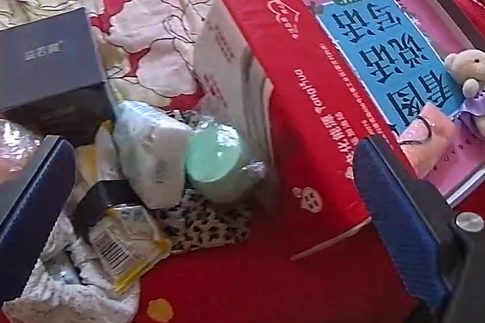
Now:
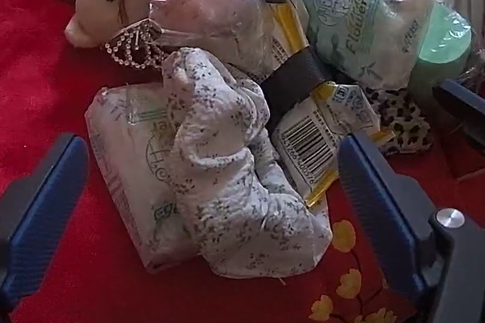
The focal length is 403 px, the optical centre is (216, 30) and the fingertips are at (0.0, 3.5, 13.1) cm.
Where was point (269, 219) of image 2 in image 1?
[57, 300]
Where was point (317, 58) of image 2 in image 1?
[119, 183]
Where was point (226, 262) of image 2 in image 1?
out of view
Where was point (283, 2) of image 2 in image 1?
[92, 144]
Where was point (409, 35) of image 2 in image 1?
[159, 171]
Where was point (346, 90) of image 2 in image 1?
[129, 211]
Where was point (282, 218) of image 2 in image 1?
[71, 300]
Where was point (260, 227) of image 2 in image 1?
[49, 305]
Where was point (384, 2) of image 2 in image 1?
[140, 146]
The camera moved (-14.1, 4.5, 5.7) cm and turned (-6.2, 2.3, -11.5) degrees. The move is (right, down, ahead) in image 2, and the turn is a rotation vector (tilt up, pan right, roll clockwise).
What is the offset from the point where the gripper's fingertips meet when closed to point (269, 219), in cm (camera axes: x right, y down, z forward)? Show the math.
In image 1: (57, 300)
Lens distortion: too large to triangulate
Depth by eye ≈ 13.1 cm
Right of the camera ≈ 1.9 cm
Down from the camera ≈ 6.7 cm
From the fingertips = (right, down, depth) - fingertips = (1.9, 6.7, 13.1) - (0.0, 3.5, 13.1) = (1.9, 3.2, 0.0) cm
Would closing now pinch that exact spot? no
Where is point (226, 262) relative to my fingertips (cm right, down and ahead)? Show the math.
In image 1: out of view, so can't triangulate
Depth by eye ≈ 12.4 cm
Right of the camera ≈ 0.3 cm
Down from the camera ≈ 8.1 cm
From the fingertips = (right, down, depth) - fingertips = (0.3, 8.1, 12.4) - (0.0, 3.5, 13.1) = (0.3, 4.6, -0.7) cm
Would closing now pinch that exact spot? no
